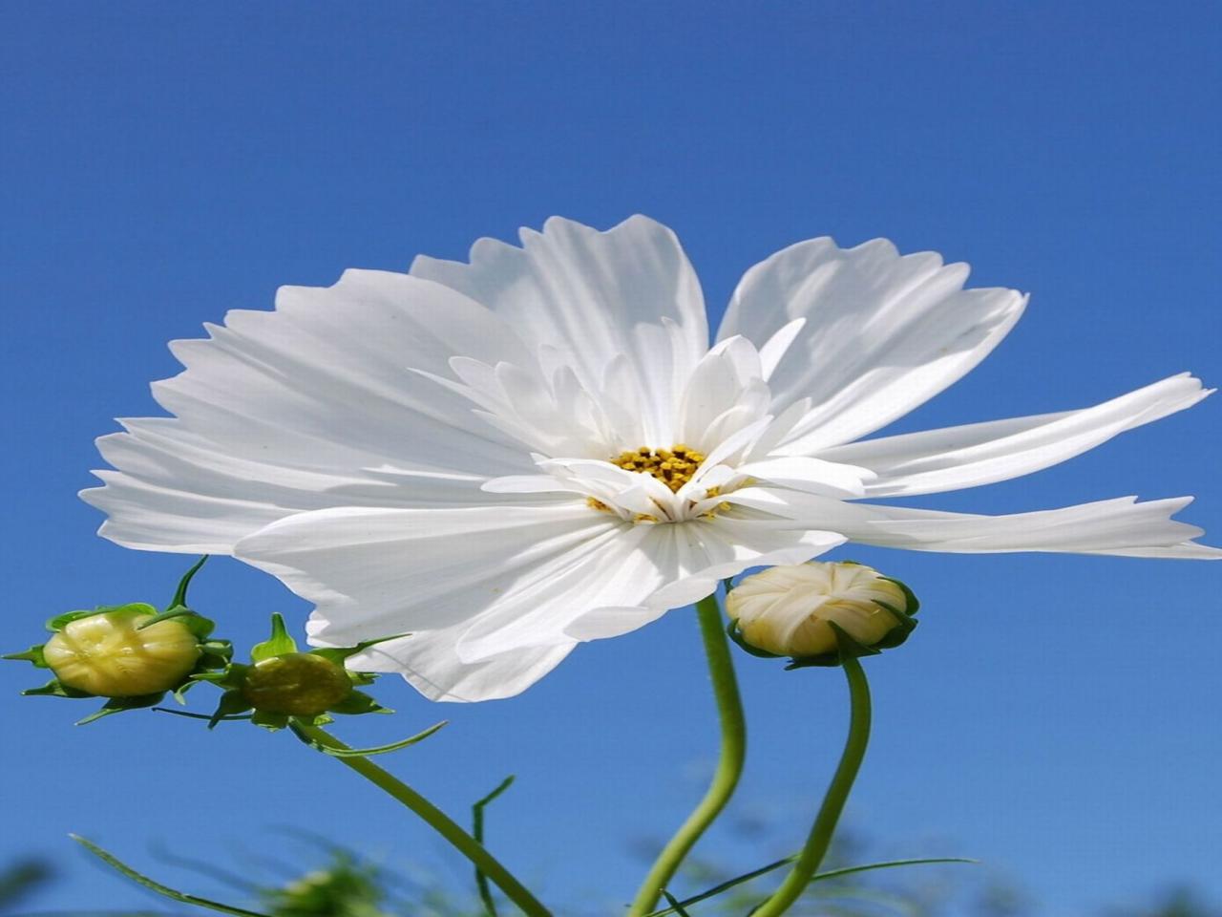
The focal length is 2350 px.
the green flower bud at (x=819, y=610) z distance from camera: 15.5 centimeters.
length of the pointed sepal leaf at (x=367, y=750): 1.0 centimeters.
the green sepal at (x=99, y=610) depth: 15.9 centimeters.
